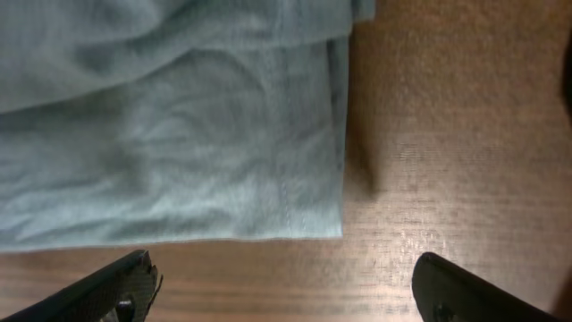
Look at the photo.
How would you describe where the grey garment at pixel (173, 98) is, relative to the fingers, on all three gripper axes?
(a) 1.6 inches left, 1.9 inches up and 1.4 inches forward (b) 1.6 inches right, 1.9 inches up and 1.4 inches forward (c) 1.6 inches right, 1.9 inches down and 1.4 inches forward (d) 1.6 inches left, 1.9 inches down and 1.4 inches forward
a
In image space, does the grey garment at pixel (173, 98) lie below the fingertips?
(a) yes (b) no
b
